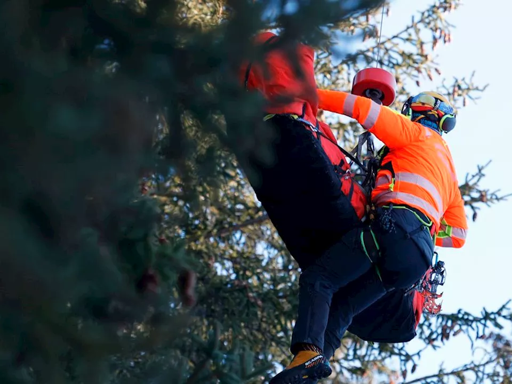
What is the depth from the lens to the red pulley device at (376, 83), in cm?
1347.0
